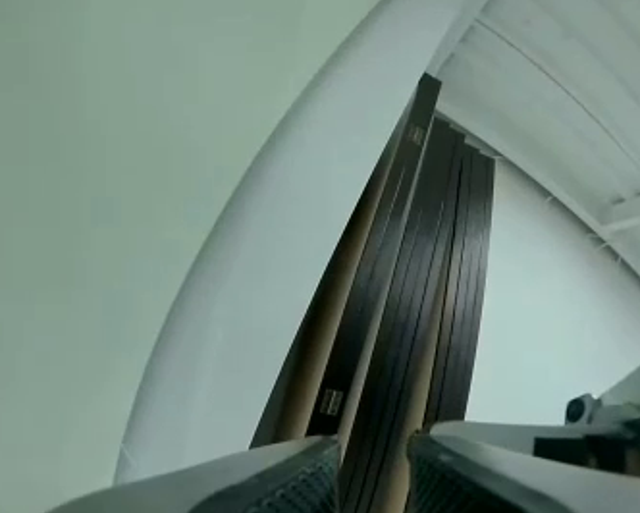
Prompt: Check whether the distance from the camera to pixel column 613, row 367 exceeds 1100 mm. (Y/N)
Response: Y

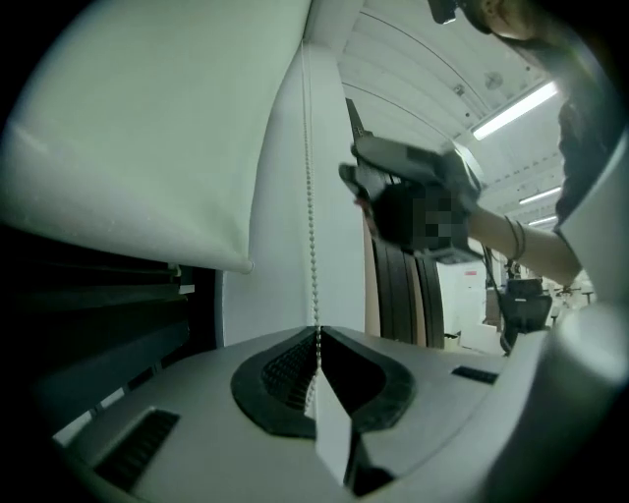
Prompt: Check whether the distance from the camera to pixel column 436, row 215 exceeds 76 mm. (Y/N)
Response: Y

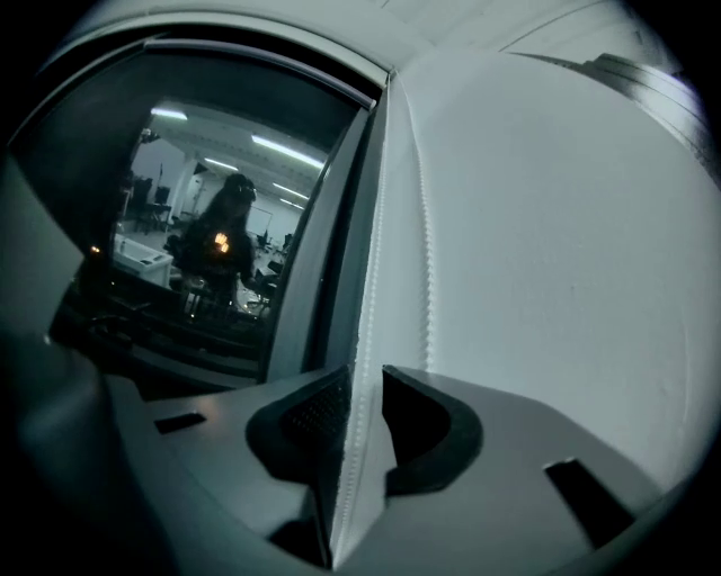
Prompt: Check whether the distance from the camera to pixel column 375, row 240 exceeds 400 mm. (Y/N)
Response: N

